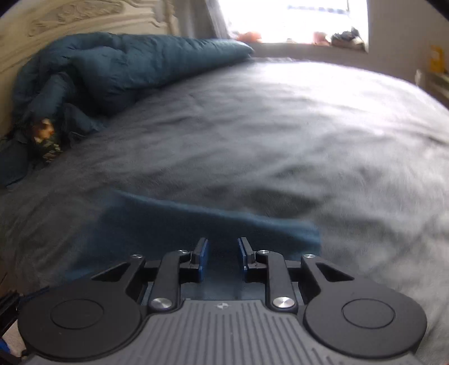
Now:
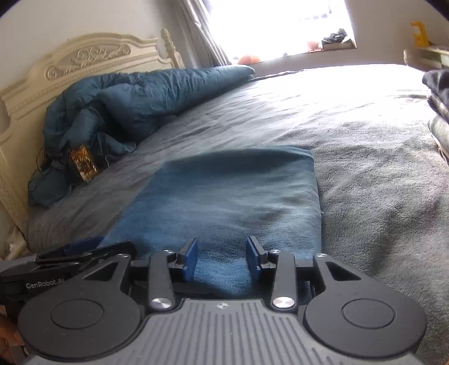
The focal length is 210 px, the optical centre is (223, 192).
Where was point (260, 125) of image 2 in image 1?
[253, 134]
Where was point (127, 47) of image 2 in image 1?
[120, 5]
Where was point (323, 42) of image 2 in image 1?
[333, 38]
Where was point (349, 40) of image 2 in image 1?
[362, 43]
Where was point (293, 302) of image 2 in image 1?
on the gripper
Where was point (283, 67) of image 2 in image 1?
[284, 53]
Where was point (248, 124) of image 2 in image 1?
[238, 127]
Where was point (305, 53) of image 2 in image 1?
[311, 44]
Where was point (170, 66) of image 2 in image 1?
[163, 31]
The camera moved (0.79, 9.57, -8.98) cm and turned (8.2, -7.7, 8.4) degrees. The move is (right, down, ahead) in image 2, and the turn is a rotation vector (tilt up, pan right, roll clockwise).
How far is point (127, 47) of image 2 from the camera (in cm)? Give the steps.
Match in image 1: (120, 5)
Lens distortion: too large to triangulate
Depth by eye ≈ 121.1 cm
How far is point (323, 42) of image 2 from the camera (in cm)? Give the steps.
Match in image 1: (333, 38)
Lens distortion: too large to triangulate
Depth by eye ≈ 162.1 cm
